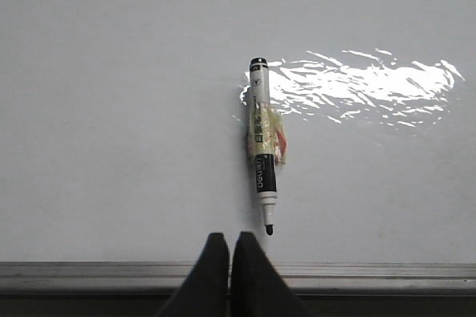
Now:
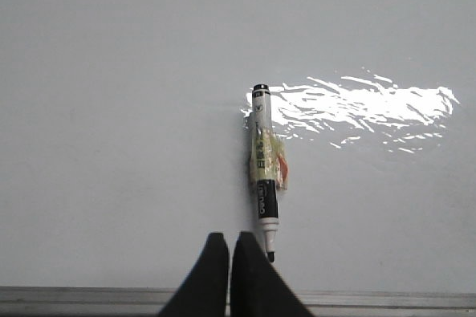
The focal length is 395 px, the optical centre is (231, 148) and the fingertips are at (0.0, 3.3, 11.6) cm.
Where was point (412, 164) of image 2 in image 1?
[412, 138]
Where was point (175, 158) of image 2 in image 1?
[171, 134]
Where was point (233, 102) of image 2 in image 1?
[231, 77]
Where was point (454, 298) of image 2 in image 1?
[452, 269]
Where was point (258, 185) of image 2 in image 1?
[256, 160]
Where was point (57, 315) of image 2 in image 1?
[57, 289]
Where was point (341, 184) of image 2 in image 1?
[340, 159]
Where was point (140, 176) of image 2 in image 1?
[135, 153]
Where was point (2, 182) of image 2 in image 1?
out of view
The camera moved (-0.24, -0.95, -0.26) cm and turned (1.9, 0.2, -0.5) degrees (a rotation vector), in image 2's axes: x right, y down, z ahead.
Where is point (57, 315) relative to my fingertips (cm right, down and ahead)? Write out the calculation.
In image 1: (57, 289)
Lens distortion: small
Corrected for the turn = (57, 289) rotated by (-1.9, -0.2, 0.5) degrees = (52, 303)
Shift in y = 303 - 315 = -12 px
Pixels from centre = 303 - 148 = 155 px
Depth = (focal length * move down - pixels from centre * move ahead) / shift = (395 * (-0.95) - 155 * (-0.26)) / (-12) = (-375.25 - (-40.3)) / (-12) = -334.95 / (-12) = 27.9 cm
Right of the camera ~ -12.1 cm
Down from the camera ~ 11.7 cm
Offset = (right, down, depth) - fingertips = (-12.1, 11.7, 27.9) - (0.0, 3.3, 11.6) = (-12.1, 8.4, 16.3) cm
Would the fingertips close on that exact spot? no
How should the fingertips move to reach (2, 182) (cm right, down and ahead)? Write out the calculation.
In image 1: out of view, so can't triangulate
Estimated depth ~ 30.8 cm
Right of the camera ~ -17.6 cm
Down from the camera ~ 2.6 cm
Offset = (right, down, depth) - fingertips = (-17.6, 2.6, 30.8) - (0.0, 3.3, 11.6) = (-17.6, -0.7, 19.2) cm
Would the fingertips close on that exact spot? no
